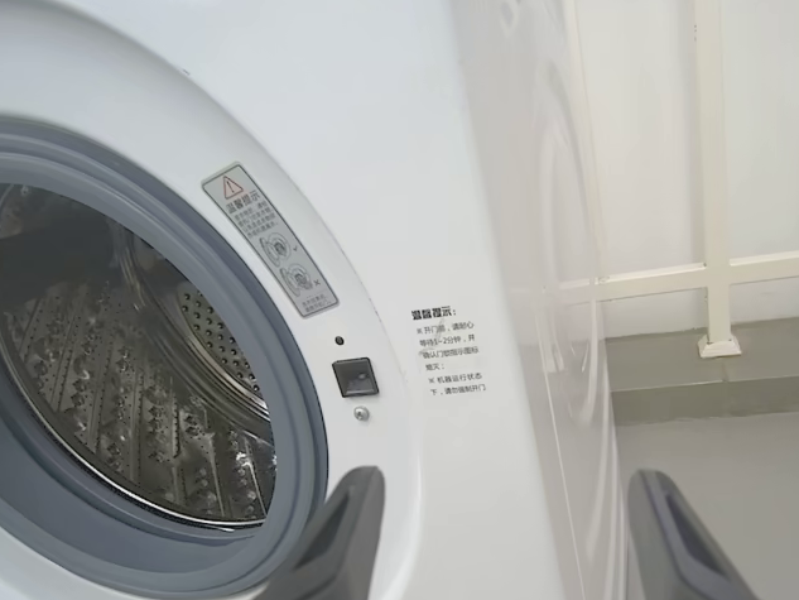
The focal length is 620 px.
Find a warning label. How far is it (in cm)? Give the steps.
Pixel: (232, 188)
Endpoints: (220, 173), (324, 308)
Size in pixels = √((324 − 220)² + (308 − 173)²) = 170 px
True size ≈ 7.9 cm
Depth = focal length × true size ÷ size in pixels = 620 × 7.9 ÷ 170 = 28.8 cm
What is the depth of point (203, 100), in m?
0.272
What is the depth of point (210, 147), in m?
0.284
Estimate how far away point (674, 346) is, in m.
1.150
